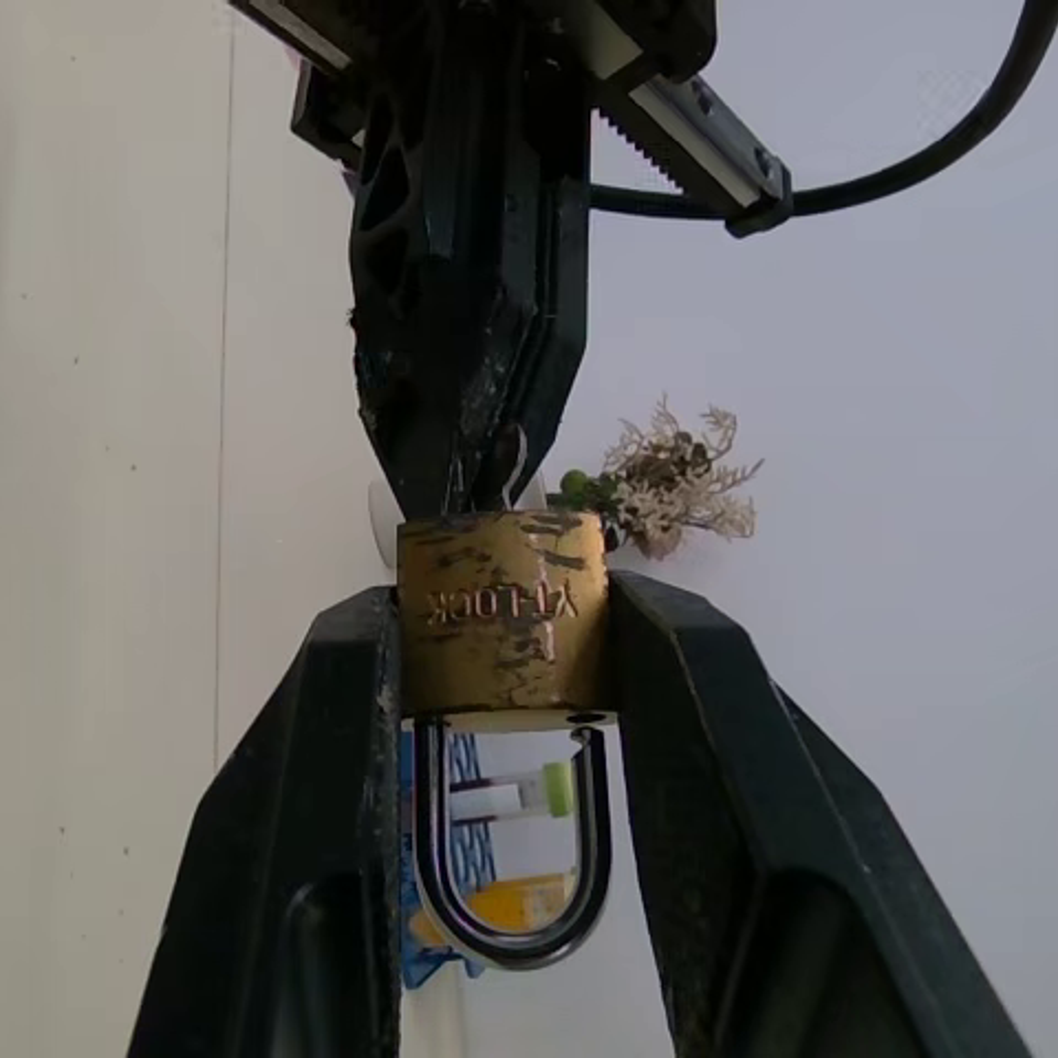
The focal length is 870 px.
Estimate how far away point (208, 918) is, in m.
0.060
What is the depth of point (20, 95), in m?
0.308
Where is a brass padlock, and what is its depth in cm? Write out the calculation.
Pixel: (503, 618)
Opposite edges: (402, 616), (607, 609)
Span in the image = √((607 − 402)² + (616 − 609)²) = 205 px
True span ≈ 2.2 cm
Distance = focal length × true span ÷ span in the image = 870 × 2.2 ÷ 205 = 9.3 cm
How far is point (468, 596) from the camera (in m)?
0.095
